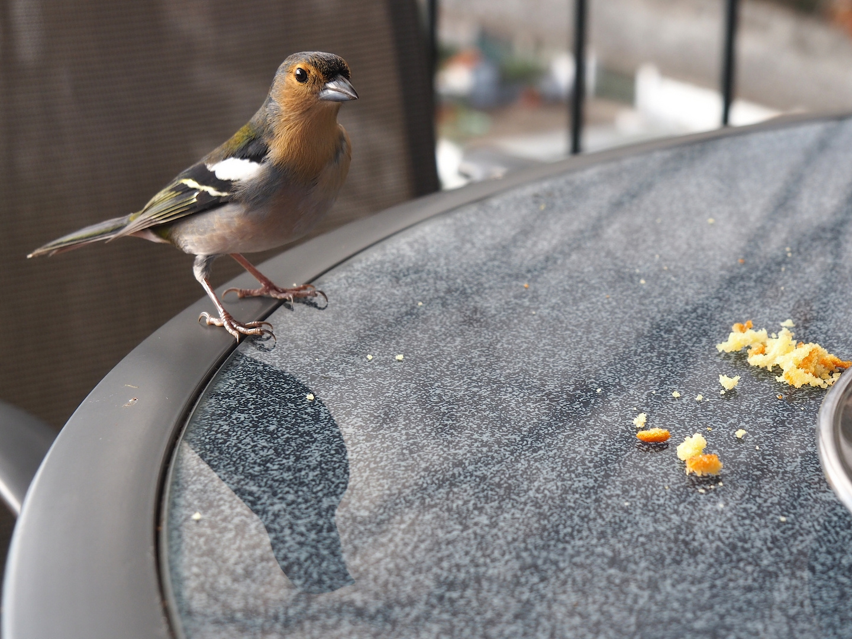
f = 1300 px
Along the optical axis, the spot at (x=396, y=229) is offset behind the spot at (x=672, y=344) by 9.6 cm.
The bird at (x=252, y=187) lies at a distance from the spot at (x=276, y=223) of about 1.6 cm.
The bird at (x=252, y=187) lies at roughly 49.3 cm from the camera.
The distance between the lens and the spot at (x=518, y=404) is 45.7 cm.
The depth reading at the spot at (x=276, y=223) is 49.7 cm.
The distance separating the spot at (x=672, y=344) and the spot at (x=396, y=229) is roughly 15.2 cm.
